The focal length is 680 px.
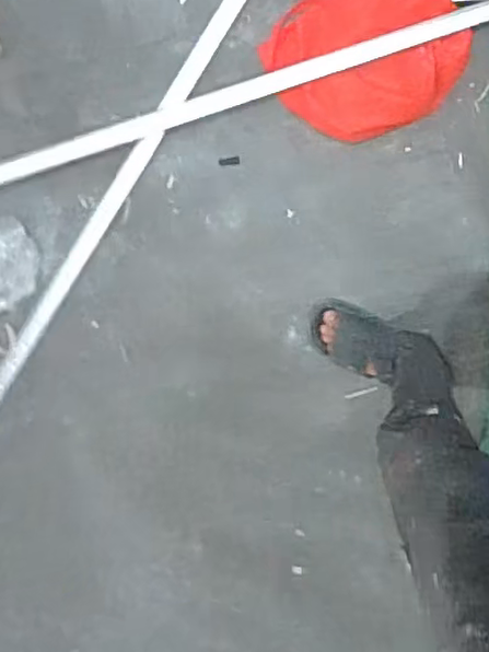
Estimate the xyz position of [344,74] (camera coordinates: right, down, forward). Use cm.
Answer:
(19.4, -49.5, 125.5)

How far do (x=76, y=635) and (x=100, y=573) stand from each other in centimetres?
16.2

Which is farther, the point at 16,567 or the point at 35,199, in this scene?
the point at 16,567

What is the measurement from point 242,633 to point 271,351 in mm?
665

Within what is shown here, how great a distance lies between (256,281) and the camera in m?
1.493

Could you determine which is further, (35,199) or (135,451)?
(135,451)

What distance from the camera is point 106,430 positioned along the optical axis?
5.517ft

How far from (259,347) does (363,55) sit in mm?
671

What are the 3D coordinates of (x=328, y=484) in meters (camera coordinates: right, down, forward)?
(0.190, 0.323, 1.582)

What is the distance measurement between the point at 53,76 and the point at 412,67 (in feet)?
2.494

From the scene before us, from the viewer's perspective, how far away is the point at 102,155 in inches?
55.61

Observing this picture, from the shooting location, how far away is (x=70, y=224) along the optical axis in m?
1.471

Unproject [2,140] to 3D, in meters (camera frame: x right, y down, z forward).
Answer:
(-0.515, -0.403, 1.454)

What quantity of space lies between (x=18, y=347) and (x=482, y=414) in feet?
3.289

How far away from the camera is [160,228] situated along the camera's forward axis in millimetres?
1461

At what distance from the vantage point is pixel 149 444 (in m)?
1.684

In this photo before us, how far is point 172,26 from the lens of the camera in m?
1.338

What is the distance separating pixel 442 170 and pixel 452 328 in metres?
0.333

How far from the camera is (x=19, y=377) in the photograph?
1.618 m

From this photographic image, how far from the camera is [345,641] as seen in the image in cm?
166.3

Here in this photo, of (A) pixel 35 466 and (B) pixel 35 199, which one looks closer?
(B) pixel 35 199
